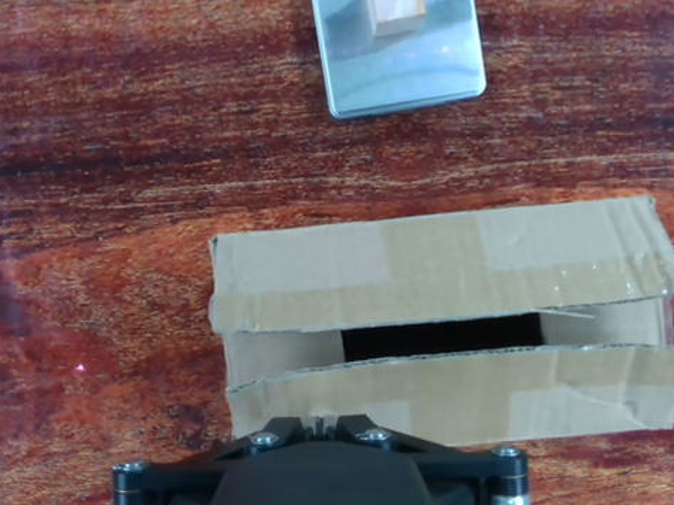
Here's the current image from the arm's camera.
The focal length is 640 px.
From where the picture was taken, the spot at pixel (260, 187) is about 45 centimeters away.
The spot at pixel (260, 187) and the spot at pixel (626, 162) sit about 25 centimeters from each other.
Of the spot at pixel (34, 382) and the spot at pixel (659, 314), the one nearer the lens is the spot at pixel (659, 314).
From the spot at pixel (566, 454) to the spot at pixel (254, 105) it is 33 centimeters.
The camera sees the spot at pixel (626, 162) at a depth of 45 centimeters.
The camera is separated from the spot at pixel (254, 105) by 44 centimeters.
